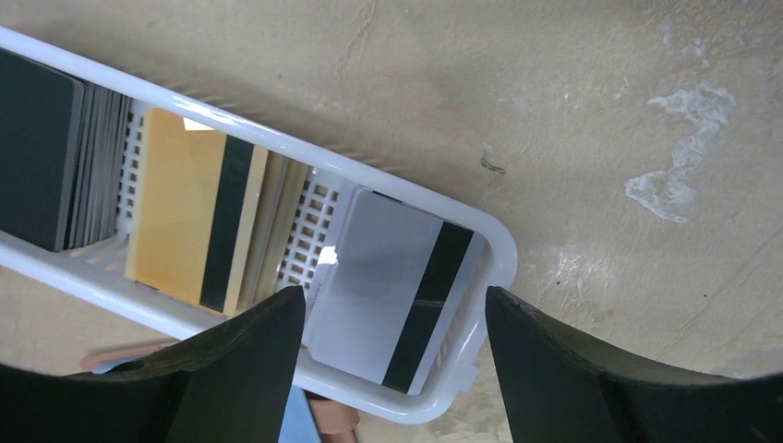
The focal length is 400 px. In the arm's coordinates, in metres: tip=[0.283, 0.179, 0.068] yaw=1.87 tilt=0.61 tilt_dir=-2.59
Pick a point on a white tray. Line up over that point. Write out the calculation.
White tray: at (82, 271)
Where the gripper would land: (403, 277)
Offset right in the picture ≈ -0.154 m
Offset up in the picture ≈ -0.005 m
Picture right, in the arm's axes = (cos(yaw), sin(yaw)) = (cos(1.87), sin(1.87)) = (-0.295, 0.956)
Picture up, in the arm's axes = (-sin(yaw), cos(yaw)) = (-0.956, -0.295)
Move = offset right * picture right + offset up * picture up = -0.154 * (-0.295, 0.956) + (-0.005) * (-0.956, -0.295) = (0.050, -0.146) m
Target = tip + move = (0.283, 0.179) + (0.050, -0.146) = (0.333, 0.033) m
Distance to move = sqrt(0.050^2 + (-0.146)^2) = 0.154 m
Lined up to begin with (within 0.02 m)? 0.154 >= 0.02, so no
